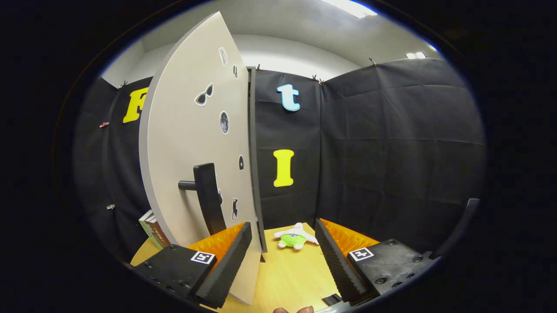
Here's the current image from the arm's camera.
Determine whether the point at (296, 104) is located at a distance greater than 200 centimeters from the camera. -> No
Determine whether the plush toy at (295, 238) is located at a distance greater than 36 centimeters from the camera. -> Yes
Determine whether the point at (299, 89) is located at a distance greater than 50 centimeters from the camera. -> Yes
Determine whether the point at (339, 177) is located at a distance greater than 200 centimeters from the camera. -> No
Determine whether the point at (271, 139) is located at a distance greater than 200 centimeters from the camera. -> No
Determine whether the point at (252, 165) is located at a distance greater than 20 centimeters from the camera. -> Yes
